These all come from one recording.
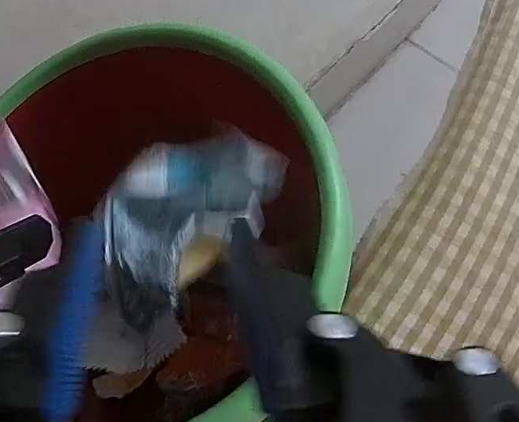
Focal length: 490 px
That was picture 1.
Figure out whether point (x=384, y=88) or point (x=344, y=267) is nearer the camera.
point (x=344, y=267)
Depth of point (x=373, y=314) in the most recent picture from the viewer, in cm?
approximately 22cm
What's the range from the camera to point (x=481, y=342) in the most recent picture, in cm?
approximately 21cm
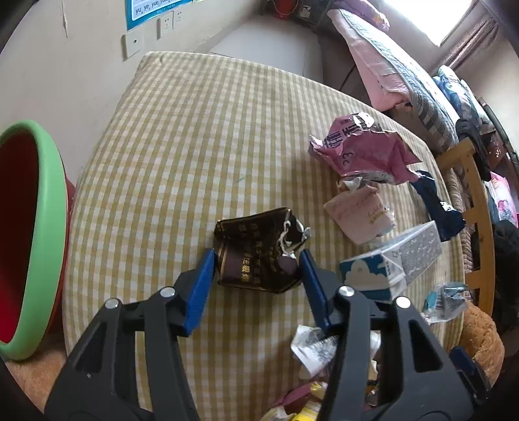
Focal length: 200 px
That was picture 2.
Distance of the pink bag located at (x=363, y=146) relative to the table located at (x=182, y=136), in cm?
approximately 17cm
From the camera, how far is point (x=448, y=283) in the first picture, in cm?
approximately 22cm
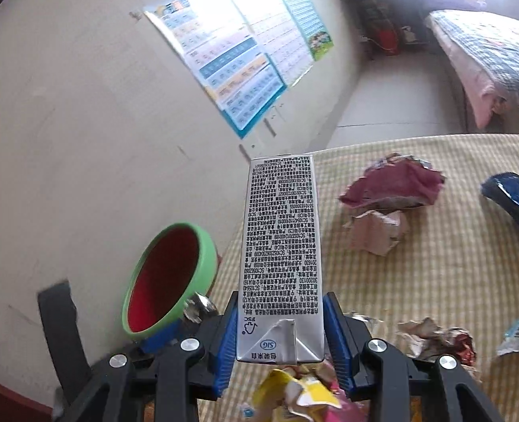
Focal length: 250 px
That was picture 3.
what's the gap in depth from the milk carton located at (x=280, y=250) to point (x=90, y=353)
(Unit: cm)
approximately 33cm
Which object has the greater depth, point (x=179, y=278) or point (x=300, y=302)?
point (x=179, y=278)
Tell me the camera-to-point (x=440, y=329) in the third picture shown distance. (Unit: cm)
approximately 14cm
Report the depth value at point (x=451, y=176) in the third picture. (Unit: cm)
approximately 26cm
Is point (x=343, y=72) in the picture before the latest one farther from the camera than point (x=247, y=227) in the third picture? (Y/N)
Y
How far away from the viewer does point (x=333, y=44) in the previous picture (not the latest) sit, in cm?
approximately 97cm
